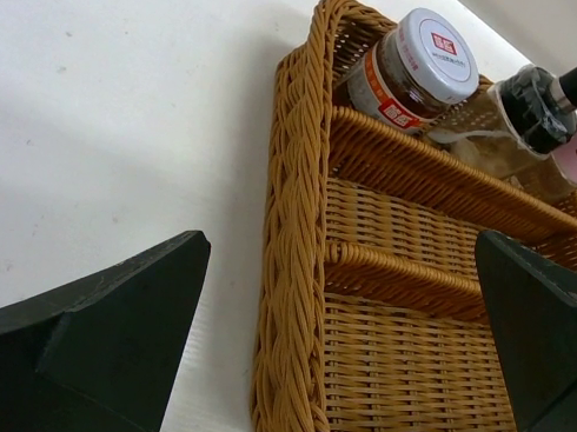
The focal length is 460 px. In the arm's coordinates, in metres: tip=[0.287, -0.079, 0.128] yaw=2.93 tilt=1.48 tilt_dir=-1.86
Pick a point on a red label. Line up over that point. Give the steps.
Red label: pixel (442, 42)
Going straight down, the gripper lands at: (204, 325)
Offset right in the image ≈ 0.078 m
Offset up in the image ≈ 0.158 m
Image right, in the arm's axes = (cos(yaw), sin(yaw)) = (cos(2.93), sin(2.93)) = (-0.978, 0.210)
Image up, in the arm's axes = (-sin(yaw), cos(yaw)) = (-0.210, -0.978)
Move = offset right × image right + offset up × image up = 0.078 × (-0.978, 0.210) + 0.158 × (-0.210, -0.978) = (-0.109, -0.138) m
Target = tip + move = (0.287, -0.079) + (-0.109, -0.138) = (0.178, -0.217) m
Length of the move = √((-0.109)² + (-0.138)²) = 0.176 m
Lined up before moving (within 0.02 m)? 0.176 ≥ 0.02, so no
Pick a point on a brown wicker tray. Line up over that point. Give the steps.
Brown wicker tray: pixel (377, 371)
Going straight down, the gripper lands at: (204, 325)
Offset right in the image ≈ 0.103 m
Offset up in the image ≈ -0.012 m
Image right, in the arm's axes = (cos(yaw), sin(yaw)) = (cos(2.93), sin(2.93)) = (-0.978, 0.210)
Image up, in the arm's axes = (-sin(yaw), cos(yaw)) = (-0.210, -0.978)
Move = offset right × image right + offset up × image up = 0.103 × (-0.978, 0.210) + (-0.012) × (-0.210, -0.978) = (-0.098, 0.033) m
Target = tip + move = (0.287, -0.079) + (-0.098, 0.033) = (0.189, -0.046) m
Length of the move = √((-0.098)² + 0.033²) = 0.103 m
Lined up before moving (within 0.02 m)? 0.103 ≥ 0.02, so no
